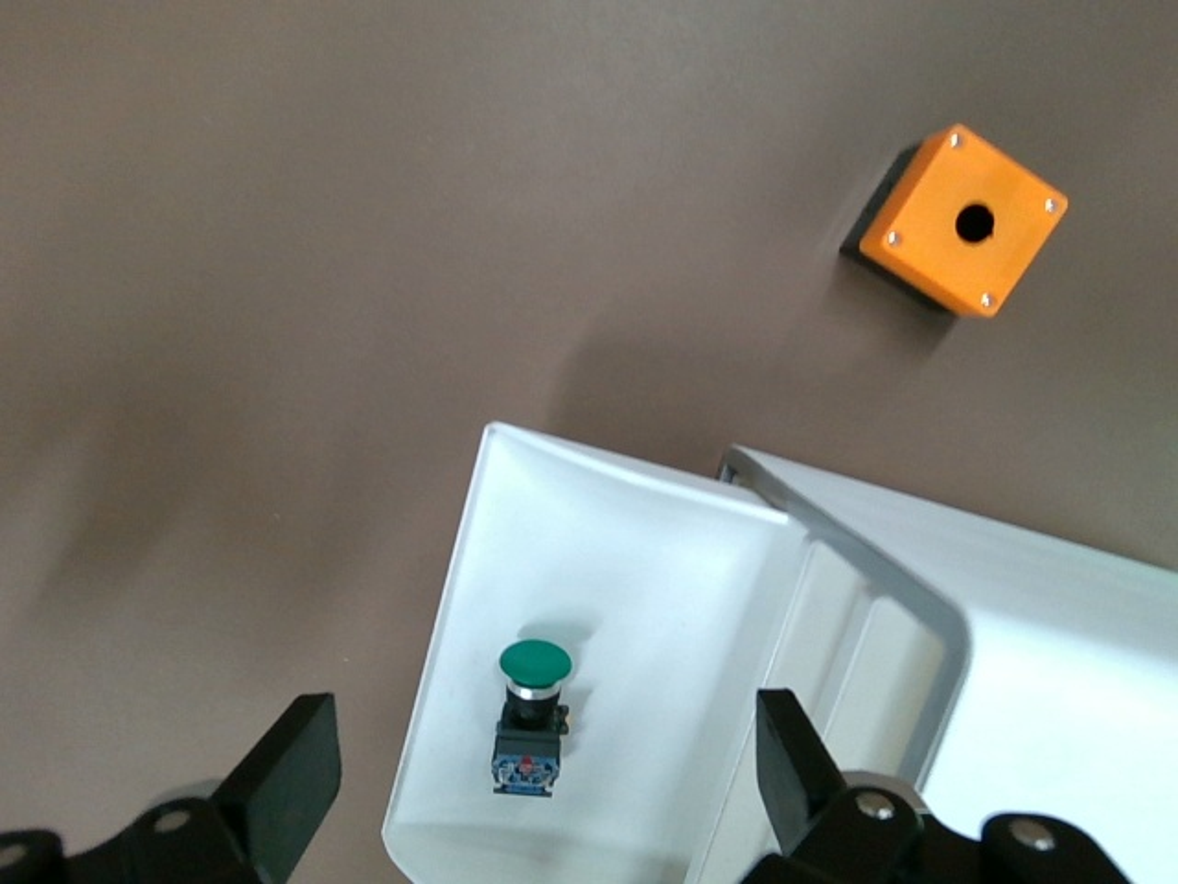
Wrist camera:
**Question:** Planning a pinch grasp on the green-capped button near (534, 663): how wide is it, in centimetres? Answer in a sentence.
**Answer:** The breadth of the green-capped button near (534, 663) is about 3.7 centimetres.

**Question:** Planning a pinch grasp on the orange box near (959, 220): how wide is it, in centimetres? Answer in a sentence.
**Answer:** The breadth of the orange box near (959, 220) is about 10.1 centimetres.

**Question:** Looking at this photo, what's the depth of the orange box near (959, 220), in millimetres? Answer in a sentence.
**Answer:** The orange box near (959, 220) lies at roughly 382 millimetres from the camera.

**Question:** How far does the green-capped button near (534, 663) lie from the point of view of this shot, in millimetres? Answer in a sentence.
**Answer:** Measured from the camera, the green-capped button near (534, 663) is 373 millimetres away.

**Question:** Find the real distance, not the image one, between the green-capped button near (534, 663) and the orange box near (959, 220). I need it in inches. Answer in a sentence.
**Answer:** The Euclidean distance from the green-capped button near (534, 663) to the orange box near (959, 220) measures 12.9 inches.

